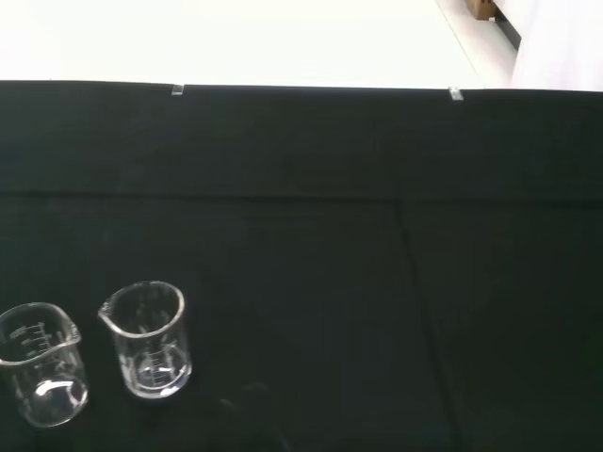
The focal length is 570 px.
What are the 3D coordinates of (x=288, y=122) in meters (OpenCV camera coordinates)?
(-0.025, -0.171, 0.941)

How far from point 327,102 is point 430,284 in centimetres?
44.3

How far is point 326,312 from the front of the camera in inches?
25.09

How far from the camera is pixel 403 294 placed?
662 mm

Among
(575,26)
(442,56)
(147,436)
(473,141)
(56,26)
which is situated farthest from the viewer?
(442,56)

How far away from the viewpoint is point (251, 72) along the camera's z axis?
2.610 m

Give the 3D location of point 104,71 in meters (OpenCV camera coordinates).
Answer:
(-0.840, -0.659, 2.442)

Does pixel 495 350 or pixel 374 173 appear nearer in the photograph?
pixel 495 350

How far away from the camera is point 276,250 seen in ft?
2.325

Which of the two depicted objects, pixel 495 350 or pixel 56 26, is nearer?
pixel 495 350

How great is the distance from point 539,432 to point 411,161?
44.4 centimetres

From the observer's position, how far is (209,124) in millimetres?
928

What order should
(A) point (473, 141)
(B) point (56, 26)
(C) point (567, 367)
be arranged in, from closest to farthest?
(C) point (567, 367) < (A) point (473, 141) < (B) point (56, 26)

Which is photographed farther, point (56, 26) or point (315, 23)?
point (315, 23)

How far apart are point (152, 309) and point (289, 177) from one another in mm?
344

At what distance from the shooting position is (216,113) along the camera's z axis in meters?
0.957

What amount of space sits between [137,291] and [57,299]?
0.158 meters

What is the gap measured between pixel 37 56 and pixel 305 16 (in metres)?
1.466

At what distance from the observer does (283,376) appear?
573 mm

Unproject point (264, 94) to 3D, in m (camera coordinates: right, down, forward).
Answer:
(-0.069, -0.233, 1.010)

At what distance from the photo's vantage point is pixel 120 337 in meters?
0.497

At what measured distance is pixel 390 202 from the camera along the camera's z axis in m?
0.789

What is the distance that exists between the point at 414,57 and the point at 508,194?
232.1cm
